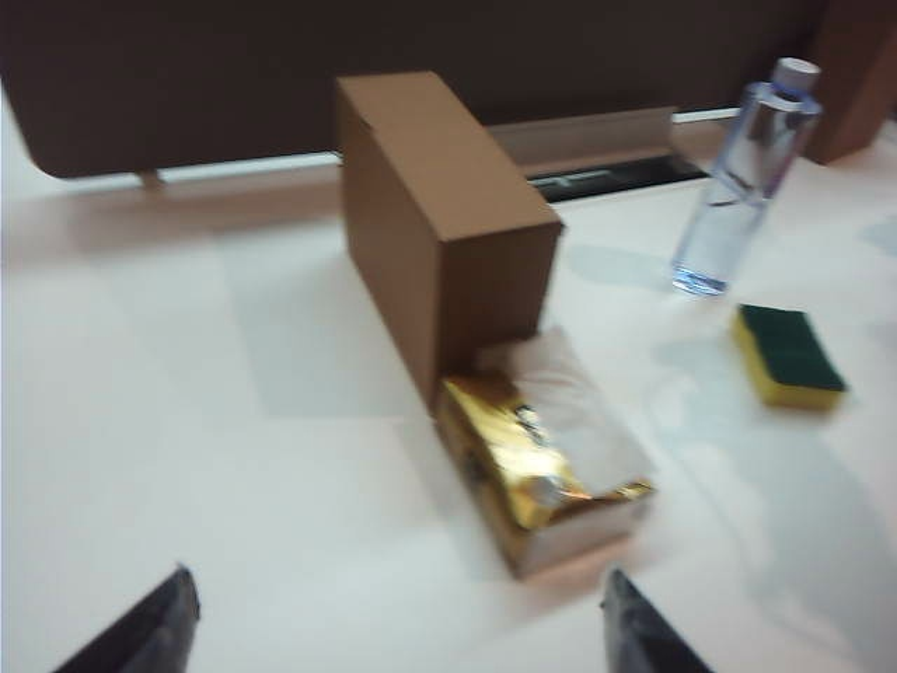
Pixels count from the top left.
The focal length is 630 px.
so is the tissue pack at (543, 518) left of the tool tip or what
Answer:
No.
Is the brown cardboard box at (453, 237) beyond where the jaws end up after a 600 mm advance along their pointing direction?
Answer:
No.
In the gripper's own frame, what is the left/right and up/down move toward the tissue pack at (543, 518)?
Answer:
To center the tissue pack at (543, 518) on the tool axis, the gripper moves 58 mm right and 209 mm down.
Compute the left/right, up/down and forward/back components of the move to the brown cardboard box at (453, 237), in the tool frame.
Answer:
The hand-frame displacement from the fingertips to the brown cardboard box at (453, 237) is 2 mm right, 58 mm down and 312 mm forward.
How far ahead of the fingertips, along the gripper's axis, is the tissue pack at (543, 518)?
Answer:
Along where the gripper points, the separation between its tips and the tissue pack at (543, 518) is 227 mm.
